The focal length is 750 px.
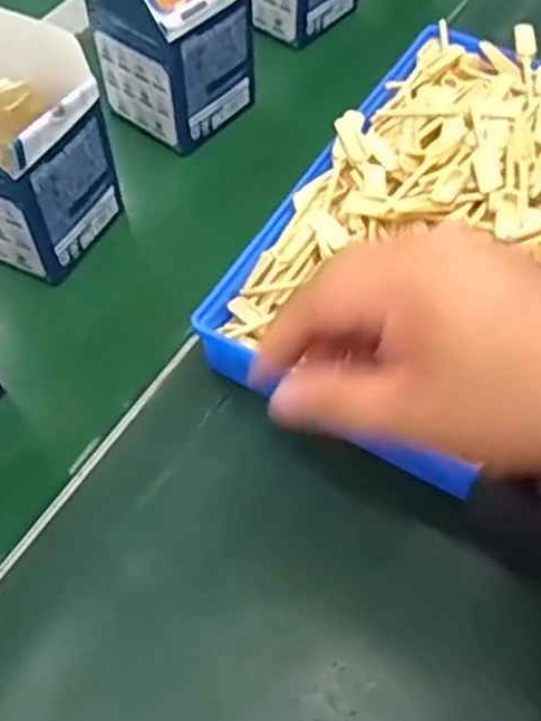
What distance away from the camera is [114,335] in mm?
616

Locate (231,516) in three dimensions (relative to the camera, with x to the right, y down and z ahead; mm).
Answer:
(-20, 81, 386)

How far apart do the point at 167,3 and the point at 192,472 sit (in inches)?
12.63

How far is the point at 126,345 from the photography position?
2.042 ft

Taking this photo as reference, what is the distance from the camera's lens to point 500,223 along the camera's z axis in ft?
1.328

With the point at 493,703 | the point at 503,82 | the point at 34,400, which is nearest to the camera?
the point at 493,703

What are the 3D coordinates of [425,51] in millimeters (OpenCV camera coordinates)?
(110, -219, 543)

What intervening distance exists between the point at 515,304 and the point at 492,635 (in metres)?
0.186

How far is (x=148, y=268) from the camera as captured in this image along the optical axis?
620mm

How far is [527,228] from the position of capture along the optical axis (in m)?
0.404

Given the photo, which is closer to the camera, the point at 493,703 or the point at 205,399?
the point at 493,703

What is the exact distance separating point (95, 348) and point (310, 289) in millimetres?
368

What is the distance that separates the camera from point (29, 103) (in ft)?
1.481

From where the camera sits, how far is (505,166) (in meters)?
0.432

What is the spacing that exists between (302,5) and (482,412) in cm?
45.6

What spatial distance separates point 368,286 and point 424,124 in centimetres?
25.3

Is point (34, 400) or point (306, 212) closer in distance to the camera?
point (306, 212)

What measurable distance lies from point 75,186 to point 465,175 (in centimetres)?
23.1

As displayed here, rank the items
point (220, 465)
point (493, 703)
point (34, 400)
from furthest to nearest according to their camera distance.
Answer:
point (34, 400), point (220, 465), point (493, 703)

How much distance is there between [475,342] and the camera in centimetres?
25.2

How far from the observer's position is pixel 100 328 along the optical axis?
0.611 m

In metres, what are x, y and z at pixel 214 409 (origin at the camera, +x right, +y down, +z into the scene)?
(-0.030, 0.027, 0.406)

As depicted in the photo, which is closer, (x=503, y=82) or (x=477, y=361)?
(x=477, y=361)
